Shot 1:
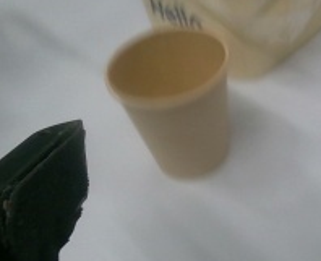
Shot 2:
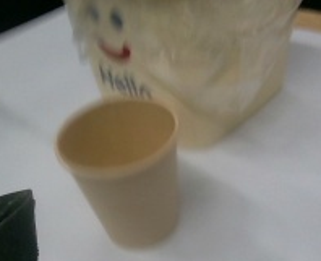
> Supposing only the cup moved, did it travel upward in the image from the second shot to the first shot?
yes
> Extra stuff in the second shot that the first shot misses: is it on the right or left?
right
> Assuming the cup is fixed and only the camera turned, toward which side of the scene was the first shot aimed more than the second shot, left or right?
left
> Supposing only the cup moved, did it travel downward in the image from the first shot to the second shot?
yes
